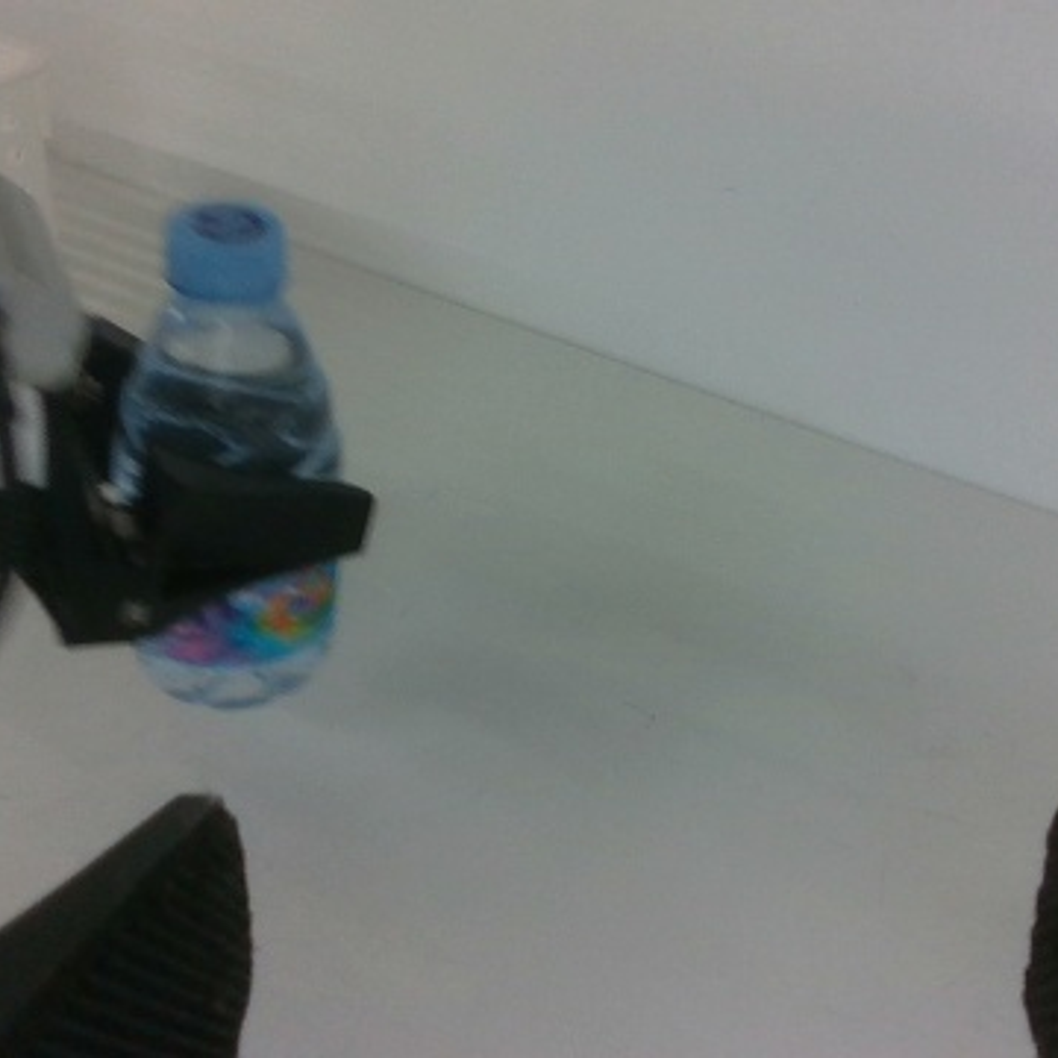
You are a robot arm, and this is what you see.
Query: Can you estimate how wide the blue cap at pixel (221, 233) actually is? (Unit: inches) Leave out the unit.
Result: 1.2
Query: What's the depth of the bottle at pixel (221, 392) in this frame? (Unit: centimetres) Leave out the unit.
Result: 35.2
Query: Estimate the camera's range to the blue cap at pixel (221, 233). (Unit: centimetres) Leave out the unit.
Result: 34.8
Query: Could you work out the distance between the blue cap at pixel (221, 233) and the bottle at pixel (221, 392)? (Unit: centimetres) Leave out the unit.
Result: 4.1
